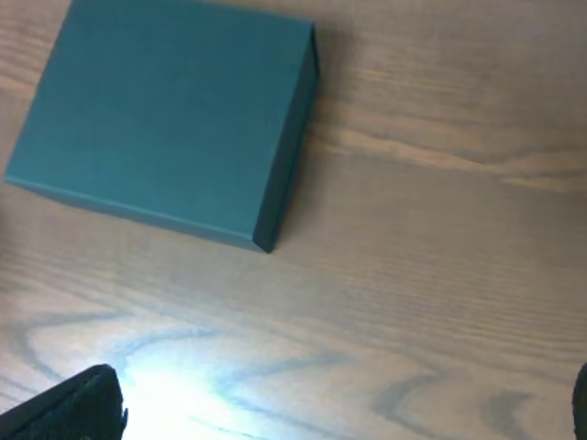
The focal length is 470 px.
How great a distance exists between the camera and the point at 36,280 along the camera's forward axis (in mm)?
449

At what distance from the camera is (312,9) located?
0.471 meters

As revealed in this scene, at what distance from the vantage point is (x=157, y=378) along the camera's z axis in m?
0.417

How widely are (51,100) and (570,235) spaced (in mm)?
449

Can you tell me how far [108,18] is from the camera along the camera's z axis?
397 mm

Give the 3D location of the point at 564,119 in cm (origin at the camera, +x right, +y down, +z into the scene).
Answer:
(25.4, -9.5, 41.5)

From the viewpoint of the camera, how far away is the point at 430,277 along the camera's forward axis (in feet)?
1.321

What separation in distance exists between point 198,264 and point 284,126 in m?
0.154

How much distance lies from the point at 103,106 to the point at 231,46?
110mm

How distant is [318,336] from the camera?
40.6 centimetres

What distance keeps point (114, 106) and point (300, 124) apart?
0.152 metres

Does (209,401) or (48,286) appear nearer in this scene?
(209,401)

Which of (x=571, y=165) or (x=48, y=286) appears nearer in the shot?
(x=571, y=165)

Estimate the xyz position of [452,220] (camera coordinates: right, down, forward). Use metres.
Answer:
(0.144, 0.000, 0.410)

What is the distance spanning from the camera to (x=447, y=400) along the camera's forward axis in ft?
1.248

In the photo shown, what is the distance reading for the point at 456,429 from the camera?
0.375 metres

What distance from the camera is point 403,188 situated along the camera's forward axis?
422 mm

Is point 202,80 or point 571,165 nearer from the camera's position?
point 202,80

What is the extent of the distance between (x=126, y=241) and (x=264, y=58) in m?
0.210

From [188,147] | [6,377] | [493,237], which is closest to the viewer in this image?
[188,147]

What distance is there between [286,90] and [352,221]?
0.131 metres

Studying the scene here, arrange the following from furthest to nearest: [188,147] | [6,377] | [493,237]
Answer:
1. [6,377]
2. [493,237]
3. [188,147]

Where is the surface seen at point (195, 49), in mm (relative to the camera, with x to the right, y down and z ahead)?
(-76, -134, 381)
